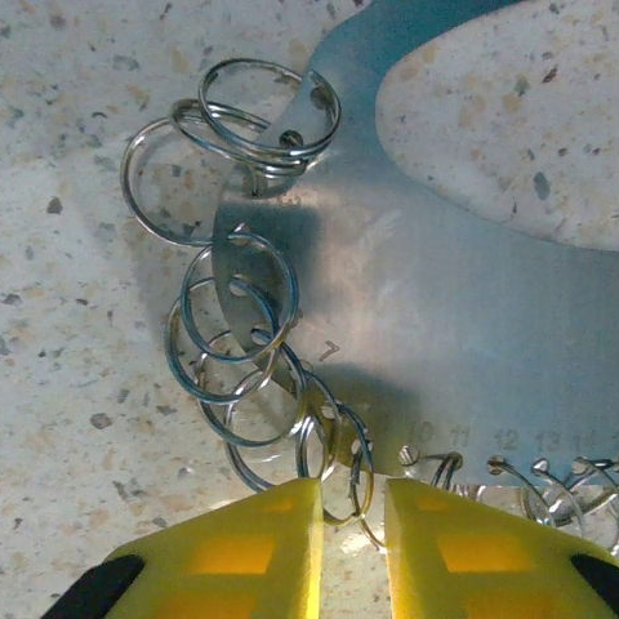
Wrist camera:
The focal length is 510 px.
To grab the metal plate at (477, 338), do I steer left or right? right
how far till the fingertips are even with the metal plate at (477, 338) about 1.0 inches
